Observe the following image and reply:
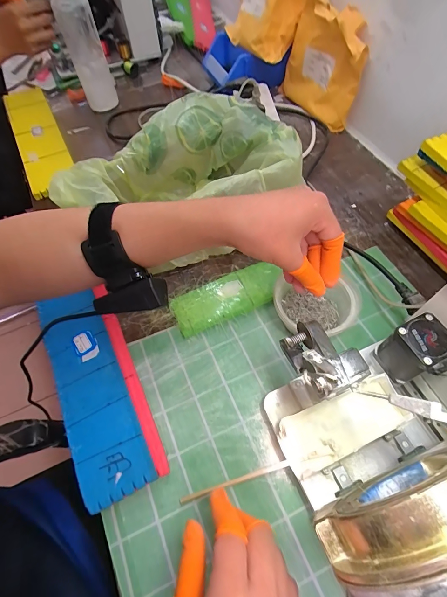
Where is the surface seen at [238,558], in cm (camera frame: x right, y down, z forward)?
(1.0, 17.6, 21.2)

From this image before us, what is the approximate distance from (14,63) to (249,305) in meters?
1.32

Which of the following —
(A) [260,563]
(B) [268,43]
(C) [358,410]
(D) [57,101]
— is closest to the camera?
(A) [260,563]

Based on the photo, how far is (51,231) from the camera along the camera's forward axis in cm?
28.3

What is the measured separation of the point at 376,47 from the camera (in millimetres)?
521

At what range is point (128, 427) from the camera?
332 millimetres

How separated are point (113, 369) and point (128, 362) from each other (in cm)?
1.9

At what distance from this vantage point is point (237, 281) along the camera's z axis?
434mm

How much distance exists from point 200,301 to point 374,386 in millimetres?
228

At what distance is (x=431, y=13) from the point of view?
0.43 meters

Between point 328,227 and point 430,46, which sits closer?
point 328,227

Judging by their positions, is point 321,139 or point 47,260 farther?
point 321,139

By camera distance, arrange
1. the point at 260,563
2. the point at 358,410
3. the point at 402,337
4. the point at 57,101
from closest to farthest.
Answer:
1. the point at 260,563
2. the point at 402,337
3. the point at 358,410
4. the point at 57,101

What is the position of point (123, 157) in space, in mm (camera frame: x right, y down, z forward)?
(-144, -202, 449)

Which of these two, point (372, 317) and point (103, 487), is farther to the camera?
point (372, 317)

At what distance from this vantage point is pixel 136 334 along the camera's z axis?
1.368ft

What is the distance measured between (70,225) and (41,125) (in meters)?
0.57

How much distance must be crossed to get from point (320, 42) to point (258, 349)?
0.59 m

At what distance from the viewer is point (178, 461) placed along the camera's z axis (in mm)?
335

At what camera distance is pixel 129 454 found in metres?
0.32

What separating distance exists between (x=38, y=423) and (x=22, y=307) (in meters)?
1.01

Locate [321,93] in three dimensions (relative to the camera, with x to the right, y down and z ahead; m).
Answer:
(0.194, -0.407, 0.624)

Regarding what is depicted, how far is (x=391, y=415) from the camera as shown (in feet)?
1.05
